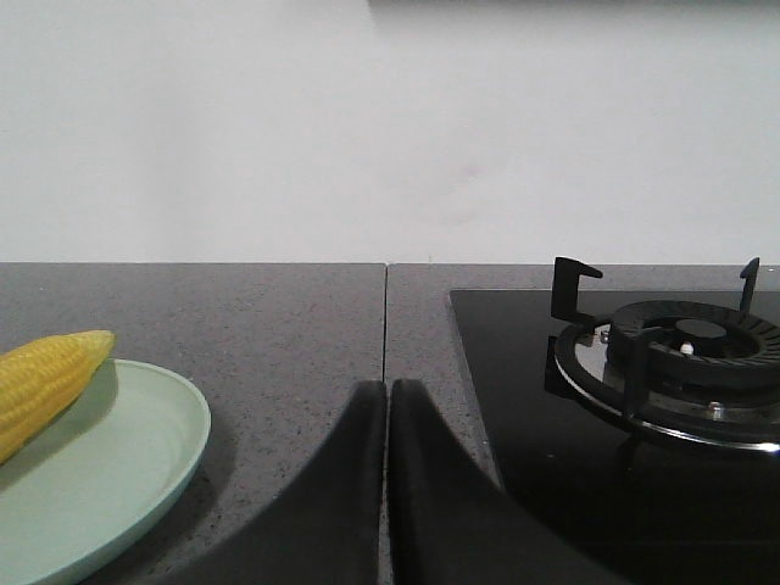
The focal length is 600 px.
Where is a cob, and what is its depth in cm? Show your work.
Pixel: (44, 374)
Edges: (12, 350), (65, 407)
Span in the image = sqrt((65 - 12)^2 + (407 - 350)^2) = 78 px
Physical span ≈ 4.1 cm
Depth = focal length * physical span / span in the image = 600 * 4.1 / 78 = 31.5 cm
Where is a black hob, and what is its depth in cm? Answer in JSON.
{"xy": [670, 511], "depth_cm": 28.0}
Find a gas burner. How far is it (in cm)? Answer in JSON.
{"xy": [684, 371], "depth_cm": 35.7}
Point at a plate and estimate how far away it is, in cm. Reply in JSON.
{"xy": [93, 482], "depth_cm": 28.8}
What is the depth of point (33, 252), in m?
0.661
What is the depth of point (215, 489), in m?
0.300
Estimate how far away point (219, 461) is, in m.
0.320
